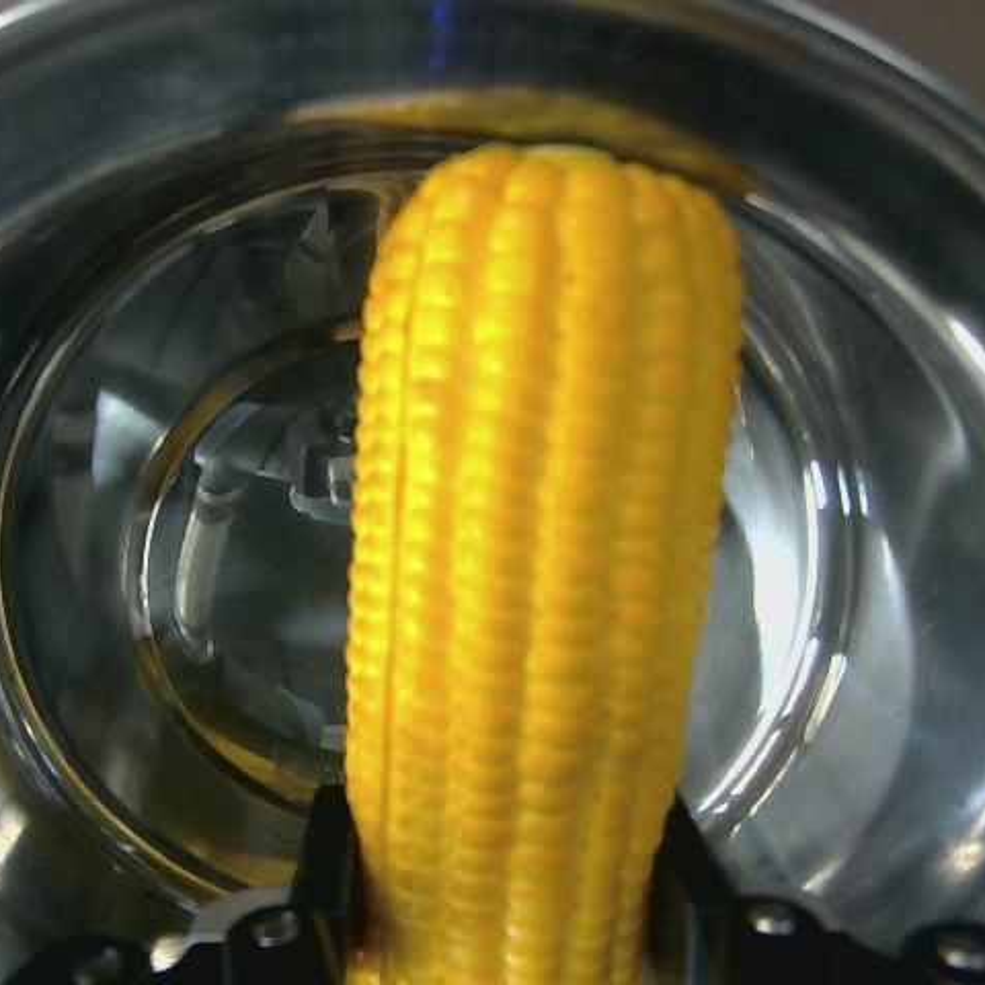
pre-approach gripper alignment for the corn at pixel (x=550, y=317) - 0.1 inches right, 3.3 inches up
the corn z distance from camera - 4.3 inches
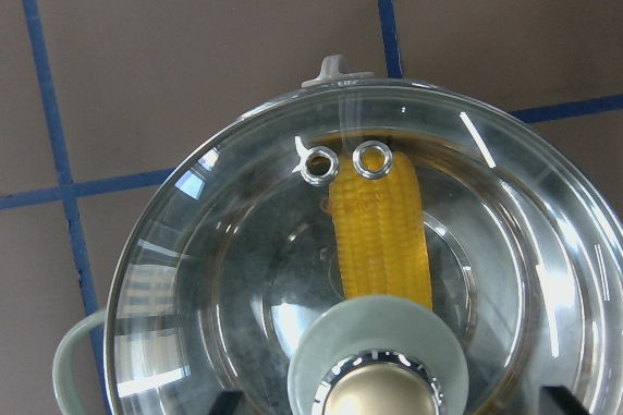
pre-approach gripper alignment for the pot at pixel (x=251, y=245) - 2.6 inches left, 1.3 inches up
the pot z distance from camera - 10.7 inches
